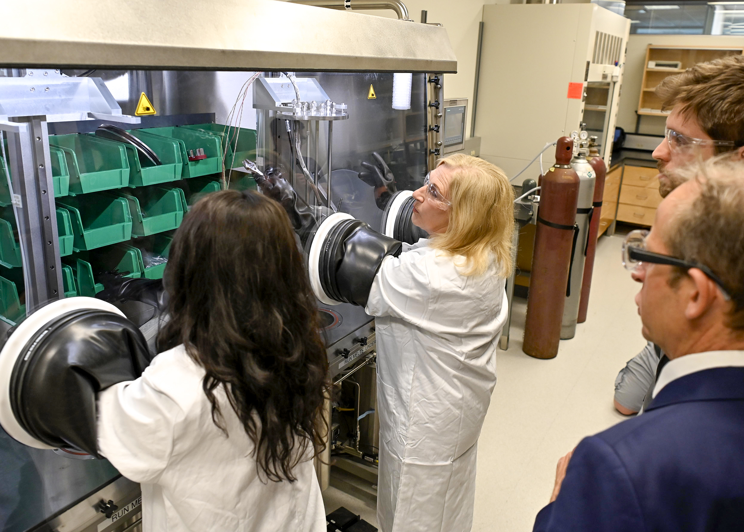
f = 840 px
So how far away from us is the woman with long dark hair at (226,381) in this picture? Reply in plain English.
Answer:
It's about 198 centimetres away.
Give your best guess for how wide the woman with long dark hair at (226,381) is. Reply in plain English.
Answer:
Looks like 52 centimetres.
